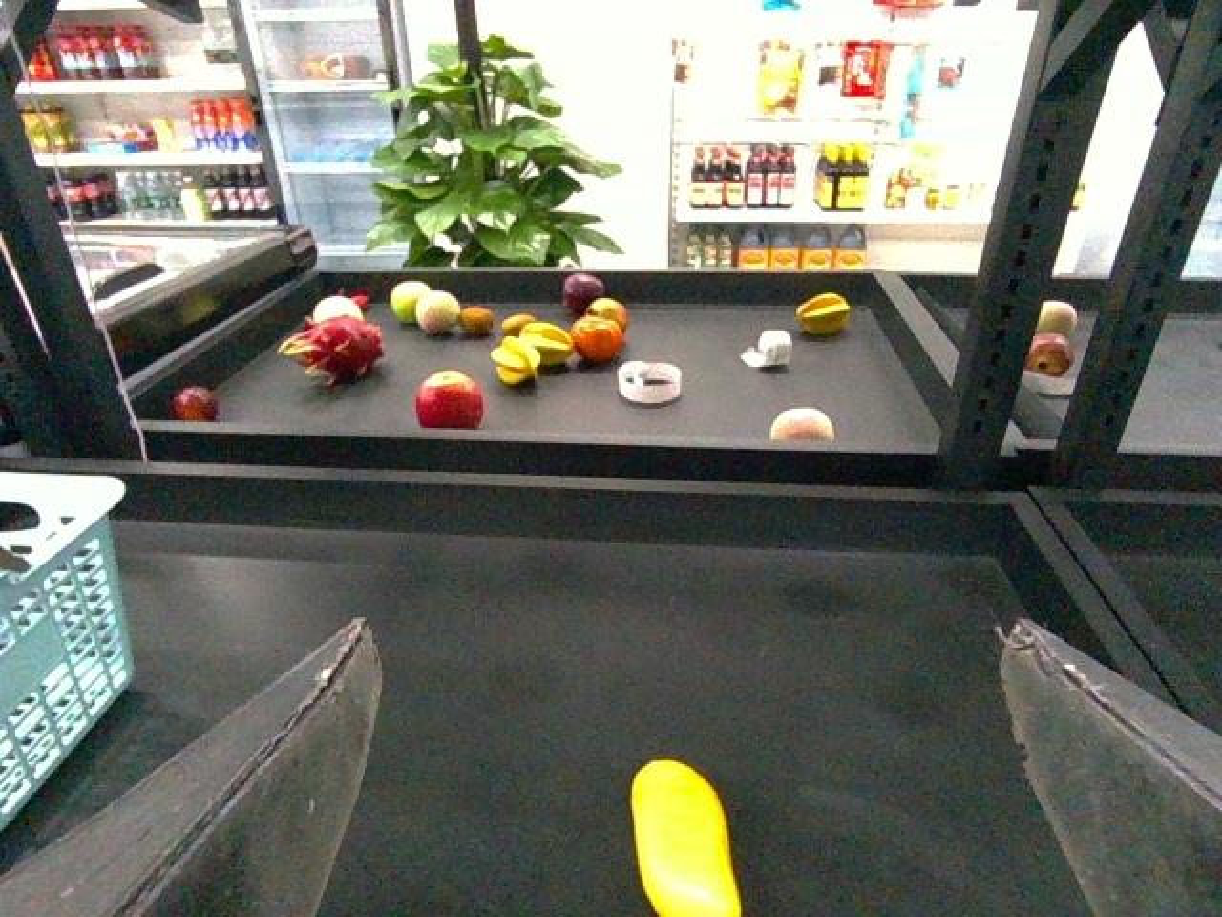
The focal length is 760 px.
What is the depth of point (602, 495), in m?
0.830
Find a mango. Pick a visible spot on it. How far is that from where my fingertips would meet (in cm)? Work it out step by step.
Where the fingertips would meet: pixel (671, 638), depth ≈ 10.0 cm
Mango: pixel (684, 837), depth ≈ 48.8 cm
Ahead = object depth − fingertip depth = 48.8 − 10.0 = 38.8 cm
Right of the fingertips ≈ 3.9 cm
Down from the fingertips ≈ 21.6 cm
Distance = √(ahead² + right² + down²) = √(38.8² + 3.9² + 21.6²) = 44.6 cm
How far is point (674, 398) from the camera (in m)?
1.171
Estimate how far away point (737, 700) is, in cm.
65.0
